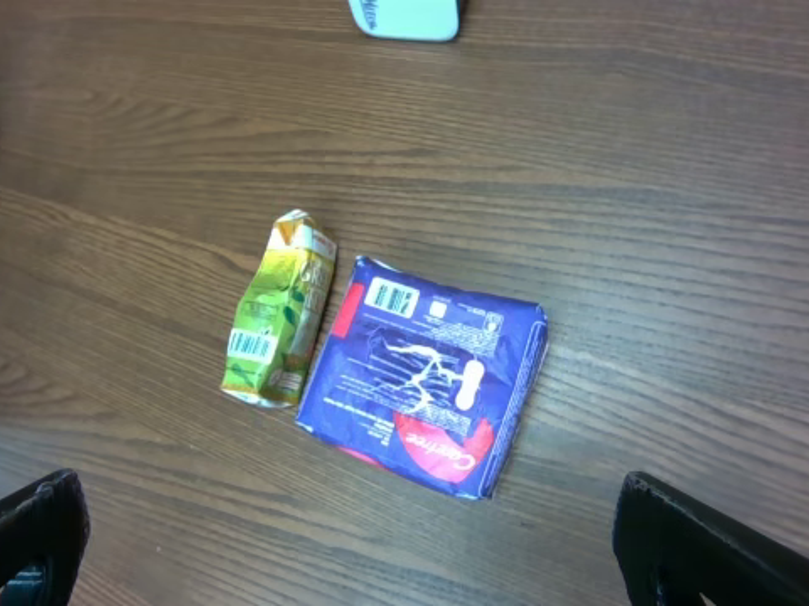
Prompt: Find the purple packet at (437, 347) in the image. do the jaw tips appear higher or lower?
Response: lower

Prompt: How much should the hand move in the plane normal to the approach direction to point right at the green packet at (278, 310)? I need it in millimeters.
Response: left 49mm, down 93mm

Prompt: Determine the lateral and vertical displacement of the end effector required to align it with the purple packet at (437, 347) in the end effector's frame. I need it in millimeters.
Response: right 53mm, down 91mm

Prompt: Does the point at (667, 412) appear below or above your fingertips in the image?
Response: above

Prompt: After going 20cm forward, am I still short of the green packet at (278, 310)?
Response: yes

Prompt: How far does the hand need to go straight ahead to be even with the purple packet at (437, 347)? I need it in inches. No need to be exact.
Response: around 9in

